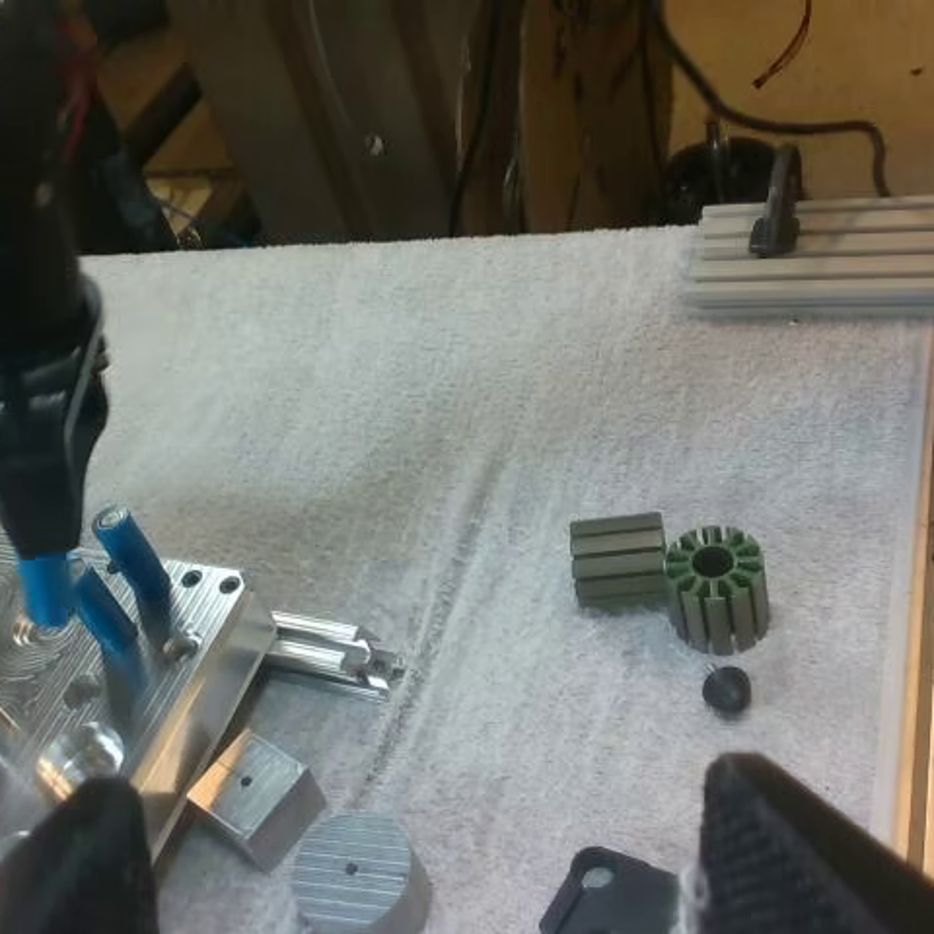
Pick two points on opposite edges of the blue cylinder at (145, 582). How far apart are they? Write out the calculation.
True size ≈ 6.3 cm
Opposite edges: (107, 508), (170, 631)
Size in pixels = √((170 − 107)² + (631 − 508)²) = 138 px
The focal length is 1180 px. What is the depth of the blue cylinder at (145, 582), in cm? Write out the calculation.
Distance = focal length × true size ÷ size in pixels = 1180 × 6.3 ÷ 138 = 53.9 cm
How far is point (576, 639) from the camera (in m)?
0.54
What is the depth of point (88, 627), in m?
0.53
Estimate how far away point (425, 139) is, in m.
1.47
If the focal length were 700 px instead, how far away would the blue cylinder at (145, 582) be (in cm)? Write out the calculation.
Distance = focal length × true size ÷ size in pixels = 700 × 6.3 ÷ 138 = 32.0 cm
